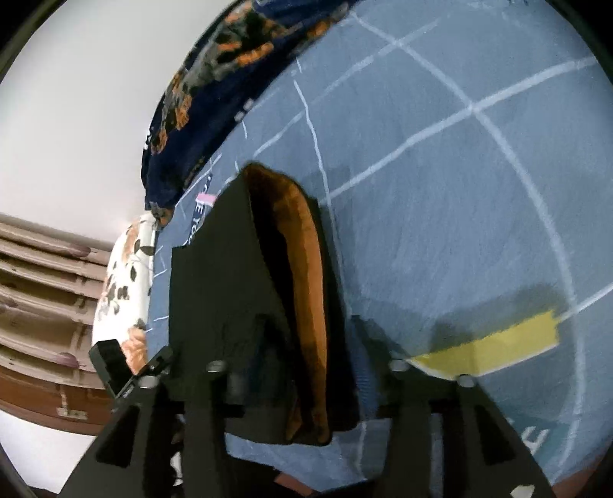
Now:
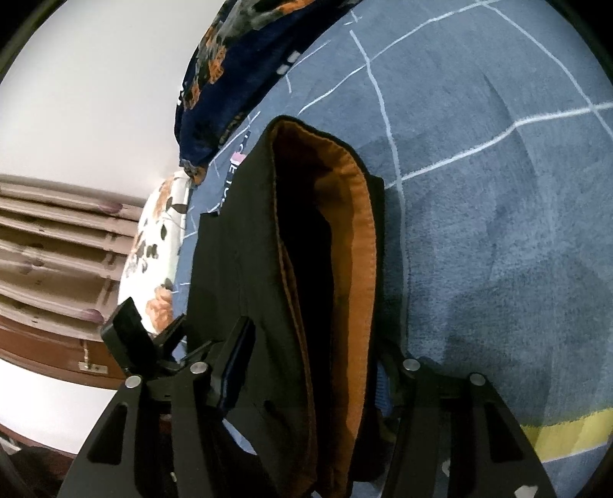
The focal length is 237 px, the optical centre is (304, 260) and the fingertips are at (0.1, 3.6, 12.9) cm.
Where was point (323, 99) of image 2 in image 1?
[273, 141]
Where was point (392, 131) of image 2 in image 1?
[322, 162]
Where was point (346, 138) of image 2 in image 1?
[291, 173]
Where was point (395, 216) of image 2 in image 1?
[328, 222]
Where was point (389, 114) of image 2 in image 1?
[321, 150]
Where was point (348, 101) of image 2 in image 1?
[291, 142]
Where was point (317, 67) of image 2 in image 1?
[267, 114]
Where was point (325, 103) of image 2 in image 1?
[275, 145]
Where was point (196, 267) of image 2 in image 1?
[174, 298]
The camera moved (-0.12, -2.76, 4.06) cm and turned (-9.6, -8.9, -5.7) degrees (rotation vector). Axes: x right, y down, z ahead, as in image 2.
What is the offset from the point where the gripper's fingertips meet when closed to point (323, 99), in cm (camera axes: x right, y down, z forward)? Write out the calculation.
In image 1: (273, 141)
Lens distortion: too large to triangulate
Estimated depth ≈ 18.1 cm
Right of the camera ≈ 1.7 cm
Down from the camera ≈ -14.9 cm
Offset = (right, down, depth) − fingertips = (1.7, -14.9, 18.1) − (0.1, 3.6, 12.9) = (1.6, -18.5, 5.2) cm
Is that point where the fingertips would close? no
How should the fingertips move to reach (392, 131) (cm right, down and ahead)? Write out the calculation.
In image 1: (322, 162)
Lens distortion: too large to triangulate
Estimated depth ≈ 11.9 cm
Right of the camera ≈ 5.2 cm
Down from the camera ≈ -7.7 cm
Offset = (right, down, depth) − fingertips = (5.2, -7.7, 11.9) − (0.1, 3.6, 12.9) = (5.1, -11.3, -1.0) cm
Is that point where the fingertips would close? no
